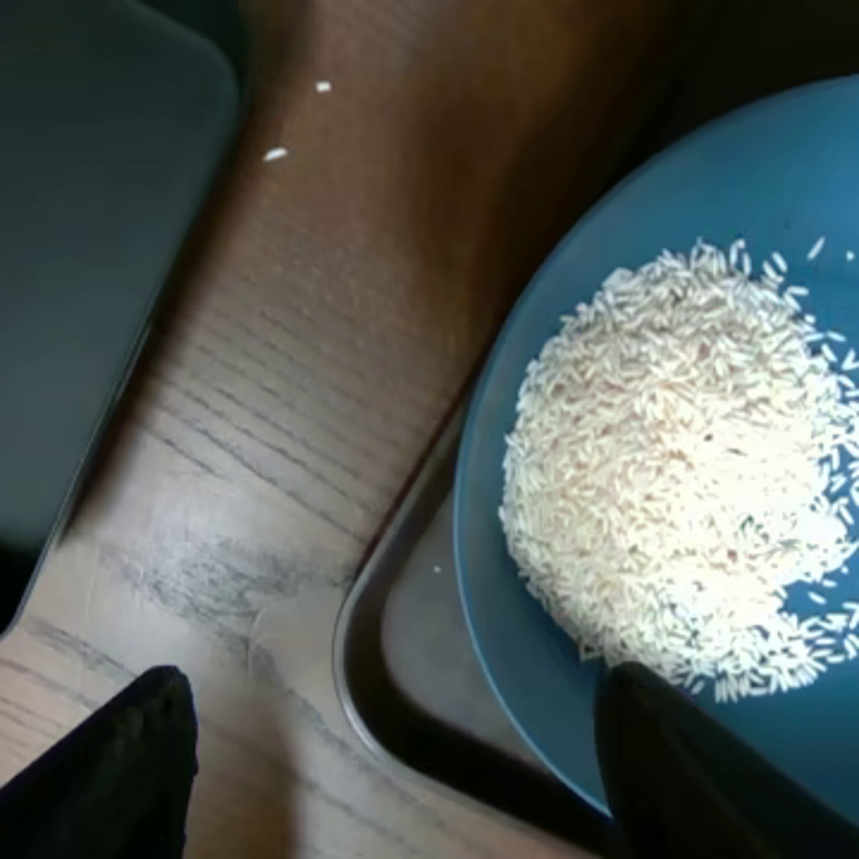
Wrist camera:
> Suppose I mirror this picture across its vertical axis. Would the rice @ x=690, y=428 then appear on the right or left?
Left.
> If the camera swivels sideways, in which direction, right or left, is the rice lost before it is ever centred?
Left.
